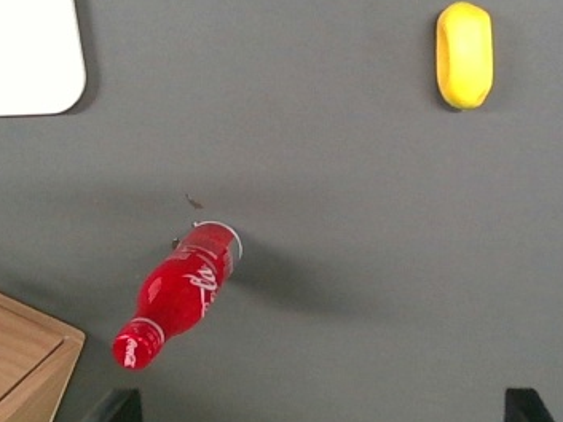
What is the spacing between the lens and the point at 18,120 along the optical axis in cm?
57.0

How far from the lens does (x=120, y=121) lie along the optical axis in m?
0.56

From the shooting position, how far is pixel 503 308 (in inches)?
21.73

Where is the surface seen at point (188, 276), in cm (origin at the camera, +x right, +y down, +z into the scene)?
(-6.7, 4.8, 47.0)

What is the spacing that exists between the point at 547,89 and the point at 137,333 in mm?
367

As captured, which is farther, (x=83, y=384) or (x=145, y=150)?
(x=83, y=384)

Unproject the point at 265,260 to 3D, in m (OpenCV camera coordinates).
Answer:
(-0.013, 0.045, 0.575)

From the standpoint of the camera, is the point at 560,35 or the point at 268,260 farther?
the point at 268,260

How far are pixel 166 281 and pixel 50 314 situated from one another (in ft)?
0.73

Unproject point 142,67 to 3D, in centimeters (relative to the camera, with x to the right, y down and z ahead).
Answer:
(-11.6, -12.2, 53.5)

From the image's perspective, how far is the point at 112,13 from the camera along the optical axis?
524mm

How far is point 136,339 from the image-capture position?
1.335 ft

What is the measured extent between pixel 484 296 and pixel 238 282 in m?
0.23

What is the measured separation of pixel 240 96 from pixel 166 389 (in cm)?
30.7

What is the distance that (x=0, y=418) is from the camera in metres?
0.50

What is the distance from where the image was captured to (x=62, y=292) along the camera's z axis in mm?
620

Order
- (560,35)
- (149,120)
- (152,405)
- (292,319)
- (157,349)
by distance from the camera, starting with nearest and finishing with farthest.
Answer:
(157,349) → (560,35) → (149,120) → (292,319) → (152,405)

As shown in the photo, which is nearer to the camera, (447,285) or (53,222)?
(447,285)

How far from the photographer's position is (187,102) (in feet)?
1.77

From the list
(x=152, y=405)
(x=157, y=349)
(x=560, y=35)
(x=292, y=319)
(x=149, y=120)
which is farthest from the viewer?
(x=152, y=405)

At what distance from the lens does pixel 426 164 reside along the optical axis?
0.52m

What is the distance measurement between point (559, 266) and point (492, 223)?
0.245 feet

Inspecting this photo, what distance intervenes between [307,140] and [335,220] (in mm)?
77
